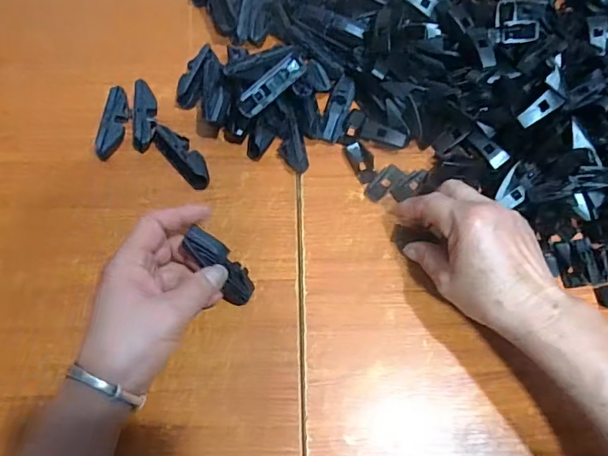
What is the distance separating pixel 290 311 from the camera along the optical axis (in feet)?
1.24

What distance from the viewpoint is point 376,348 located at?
368 millimetres

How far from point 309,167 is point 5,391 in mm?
303

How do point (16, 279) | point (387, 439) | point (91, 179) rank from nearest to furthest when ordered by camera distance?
point (387, 439), point (16, 279), point (91, 179)

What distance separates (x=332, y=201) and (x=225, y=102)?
0.443ft

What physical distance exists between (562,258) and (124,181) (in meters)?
0.39

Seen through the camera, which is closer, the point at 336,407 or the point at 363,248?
the point at 336,407

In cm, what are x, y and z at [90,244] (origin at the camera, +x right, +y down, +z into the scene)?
(-18.3, 1.4, 40.0)

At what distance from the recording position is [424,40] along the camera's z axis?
1.469ft

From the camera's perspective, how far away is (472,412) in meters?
0.35

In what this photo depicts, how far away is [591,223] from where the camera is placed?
0.41 meters

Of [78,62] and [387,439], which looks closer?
[387,439]

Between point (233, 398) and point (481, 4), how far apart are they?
0.41 m

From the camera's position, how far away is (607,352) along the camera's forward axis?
0.28m

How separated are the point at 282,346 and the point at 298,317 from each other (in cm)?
2.6

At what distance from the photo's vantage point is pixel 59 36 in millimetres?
494

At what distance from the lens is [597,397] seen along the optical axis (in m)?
0.27

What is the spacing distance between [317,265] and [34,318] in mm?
232

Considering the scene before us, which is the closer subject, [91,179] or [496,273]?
[496,273]

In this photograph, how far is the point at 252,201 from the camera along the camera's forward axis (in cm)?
42.2

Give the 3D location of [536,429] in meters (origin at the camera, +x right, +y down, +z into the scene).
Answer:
(0.175, 0.151, 0.351)

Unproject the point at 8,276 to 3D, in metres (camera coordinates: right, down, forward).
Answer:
(-0.247, 0.041, 0.389)

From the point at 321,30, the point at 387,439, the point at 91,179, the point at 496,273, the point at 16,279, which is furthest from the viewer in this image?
the point at 321,30
